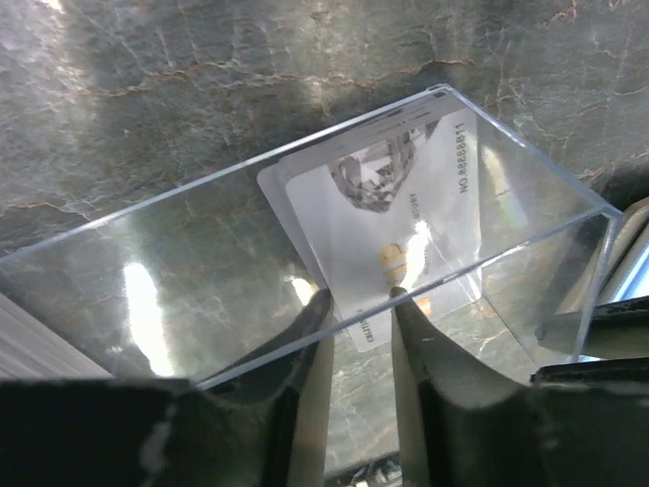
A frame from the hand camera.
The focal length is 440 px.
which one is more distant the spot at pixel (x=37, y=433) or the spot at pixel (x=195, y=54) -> spot at pixel (x=195, y=54)
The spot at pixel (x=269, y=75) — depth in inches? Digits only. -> 4.2
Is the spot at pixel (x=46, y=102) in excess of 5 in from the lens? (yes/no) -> no
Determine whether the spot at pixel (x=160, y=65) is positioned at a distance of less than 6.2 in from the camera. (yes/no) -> yes
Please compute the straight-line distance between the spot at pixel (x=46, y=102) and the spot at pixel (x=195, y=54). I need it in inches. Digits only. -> 1.3
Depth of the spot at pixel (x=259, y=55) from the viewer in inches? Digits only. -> 4.1
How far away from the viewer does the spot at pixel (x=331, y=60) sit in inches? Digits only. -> 4.3
